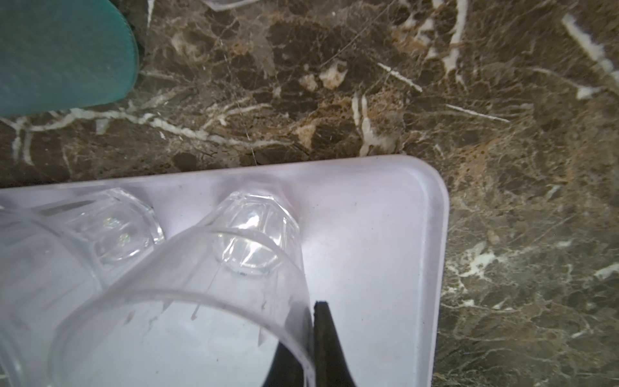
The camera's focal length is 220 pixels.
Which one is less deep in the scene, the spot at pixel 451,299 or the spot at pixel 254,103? The spot at pixel 254,103
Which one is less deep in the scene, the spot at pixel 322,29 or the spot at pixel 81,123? The spot at pixel 322,29
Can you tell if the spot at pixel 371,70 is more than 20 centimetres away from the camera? No
